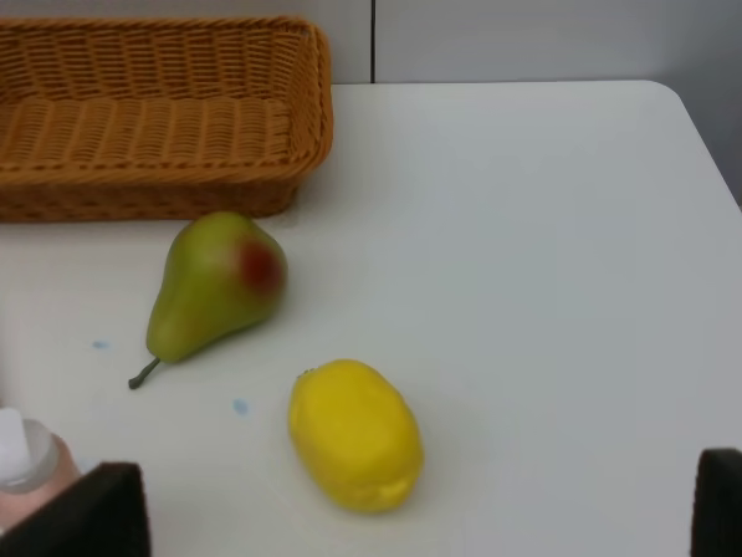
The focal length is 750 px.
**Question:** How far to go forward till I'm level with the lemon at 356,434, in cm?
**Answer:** 21.2 cm

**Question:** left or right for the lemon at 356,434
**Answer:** left

